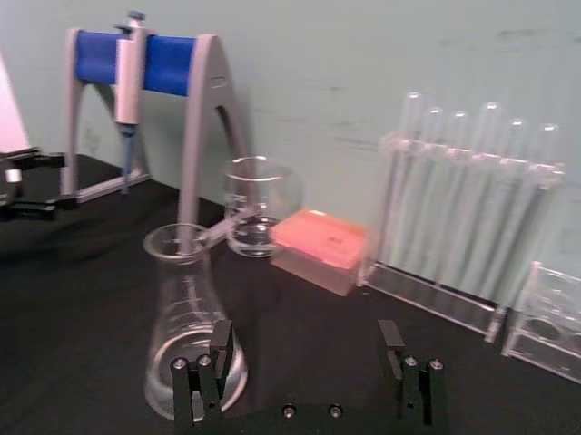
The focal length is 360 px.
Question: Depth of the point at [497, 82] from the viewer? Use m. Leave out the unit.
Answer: 0.342

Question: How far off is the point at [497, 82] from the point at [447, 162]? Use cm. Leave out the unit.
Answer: 9.2

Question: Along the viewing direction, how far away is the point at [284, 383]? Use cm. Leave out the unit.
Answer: 31.8

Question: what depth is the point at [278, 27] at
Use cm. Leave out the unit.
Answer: 45.1

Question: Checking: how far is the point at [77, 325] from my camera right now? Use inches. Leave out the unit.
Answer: 14.4

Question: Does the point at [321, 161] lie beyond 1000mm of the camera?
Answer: No

